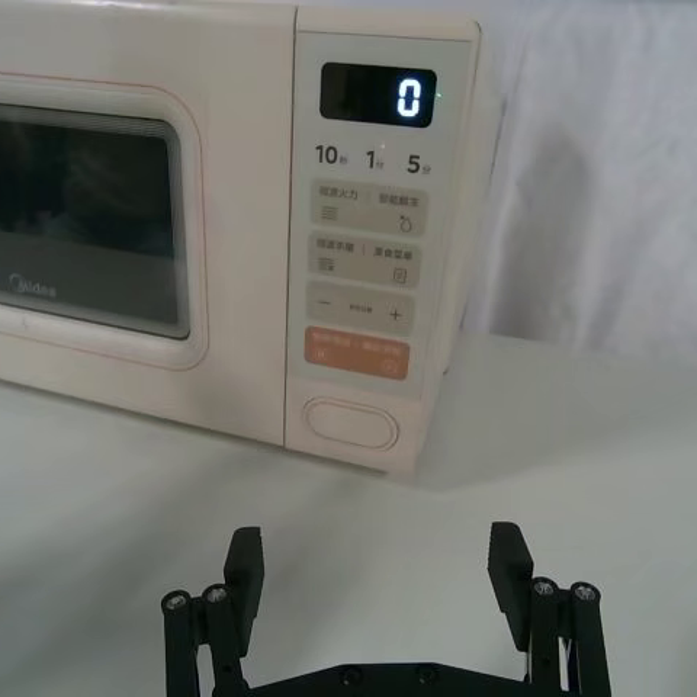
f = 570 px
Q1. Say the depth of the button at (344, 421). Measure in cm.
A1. 33.6

